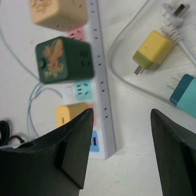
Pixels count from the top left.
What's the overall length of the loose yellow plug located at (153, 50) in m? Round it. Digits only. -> 0.06
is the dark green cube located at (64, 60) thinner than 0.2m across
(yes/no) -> Yes.
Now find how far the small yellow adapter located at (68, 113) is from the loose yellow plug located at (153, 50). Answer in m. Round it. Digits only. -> 0.14
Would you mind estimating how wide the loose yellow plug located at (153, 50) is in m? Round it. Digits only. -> 0.04
